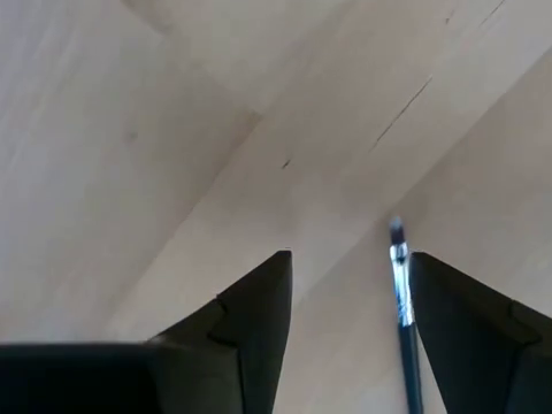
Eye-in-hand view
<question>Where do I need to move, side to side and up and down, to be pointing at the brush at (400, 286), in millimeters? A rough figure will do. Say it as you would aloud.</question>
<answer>seventeen millimetres to the right and fifteen millimetres down</answer>
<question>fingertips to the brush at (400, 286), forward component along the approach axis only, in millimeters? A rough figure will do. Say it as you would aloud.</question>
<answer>thirteen millimetres</answer>
